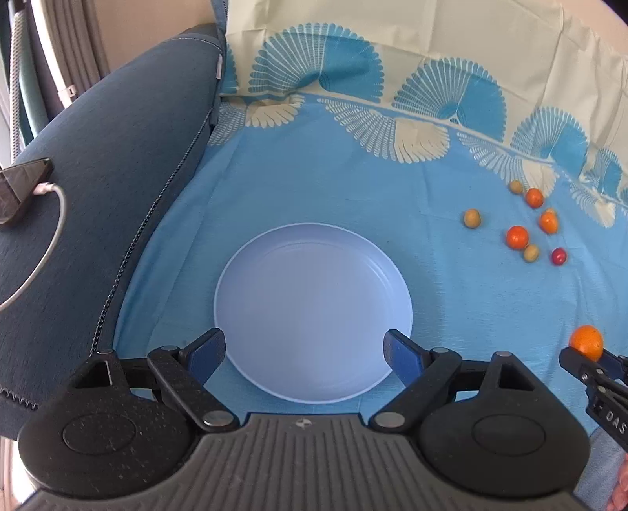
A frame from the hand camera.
Measured point to point, the blue sheet at <314, 188> and the plate at <314, 310> are 17.8 cm apart.
The segment joining point <203, 129> and point <345, 211> has a length of 27.7 cm.
The plate at <314, 310> is at a depth of 29.3 cm.
The blue sheet at <314, 188> lies at roughly 39.1 cm from the camera.
The distance of point <266, 38> from point <298, 51> is about 6.3 cm.
The distance between the lens and point <203, 129> is 43.2 cm.
